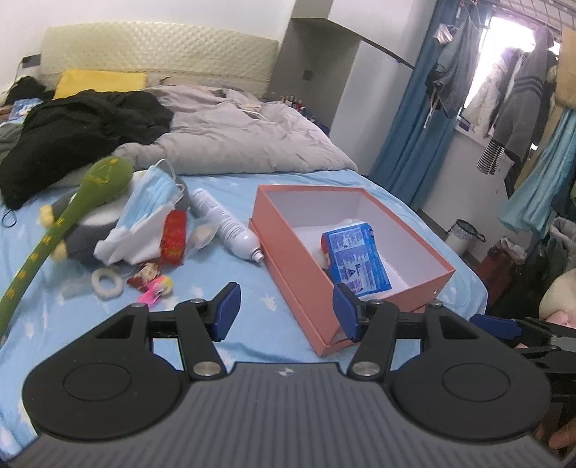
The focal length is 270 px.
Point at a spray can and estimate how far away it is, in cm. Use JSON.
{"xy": [224, 223], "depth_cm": 54.4}
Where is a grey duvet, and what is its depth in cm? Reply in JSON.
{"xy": [244, 144], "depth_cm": 81.1}
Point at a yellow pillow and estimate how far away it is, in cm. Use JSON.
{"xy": [96, 81], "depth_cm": 120.1}
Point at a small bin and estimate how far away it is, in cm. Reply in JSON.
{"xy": [462, 235], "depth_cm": 188.4}
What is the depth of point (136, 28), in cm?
124.3
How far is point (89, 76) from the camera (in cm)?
118.5
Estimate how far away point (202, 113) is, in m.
1.026
